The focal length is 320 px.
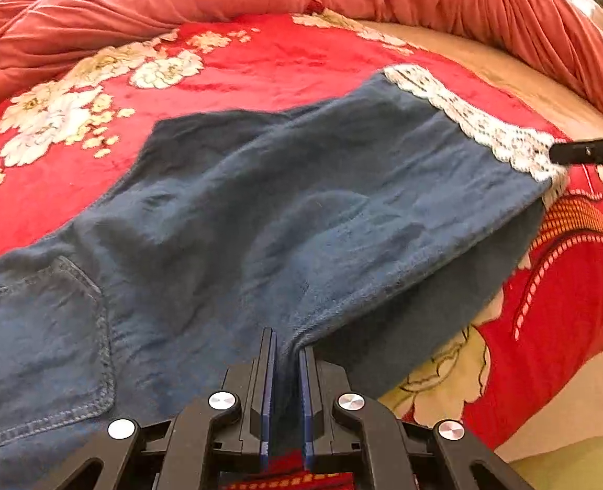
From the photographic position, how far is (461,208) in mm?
187

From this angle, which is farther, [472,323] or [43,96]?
[43,96]

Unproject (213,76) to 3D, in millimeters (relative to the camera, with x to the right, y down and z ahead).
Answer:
(-106, -212, 352)

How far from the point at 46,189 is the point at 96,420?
225 millimetres

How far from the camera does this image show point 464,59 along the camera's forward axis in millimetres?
454

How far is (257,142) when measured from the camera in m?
0.201

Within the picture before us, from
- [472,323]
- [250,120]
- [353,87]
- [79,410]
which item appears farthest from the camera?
[353,87]

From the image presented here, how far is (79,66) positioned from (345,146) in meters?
0.529

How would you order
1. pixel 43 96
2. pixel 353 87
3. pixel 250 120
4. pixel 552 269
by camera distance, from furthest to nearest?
pixel 43 96 > pixel 353 87 > pixel 250 120 > pixel 552 269

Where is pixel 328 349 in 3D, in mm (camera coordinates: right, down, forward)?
(12, 44, 133)

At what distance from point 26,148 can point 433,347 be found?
17.66 inches

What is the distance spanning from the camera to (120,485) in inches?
1.74

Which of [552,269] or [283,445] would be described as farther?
[552,269]

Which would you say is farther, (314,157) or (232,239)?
(314,157)

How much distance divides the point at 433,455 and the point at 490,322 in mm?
115

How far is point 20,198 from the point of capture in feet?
0.715

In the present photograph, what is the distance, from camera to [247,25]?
483 mm

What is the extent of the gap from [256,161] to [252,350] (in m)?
0.113

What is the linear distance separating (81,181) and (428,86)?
339 millimetres

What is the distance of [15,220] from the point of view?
201 mm

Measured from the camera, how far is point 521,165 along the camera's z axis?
210 millimetres

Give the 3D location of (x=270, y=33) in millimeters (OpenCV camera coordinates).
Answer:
(-47, -358, 458)

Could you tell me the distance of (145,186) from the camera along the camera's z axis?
0.195 metres
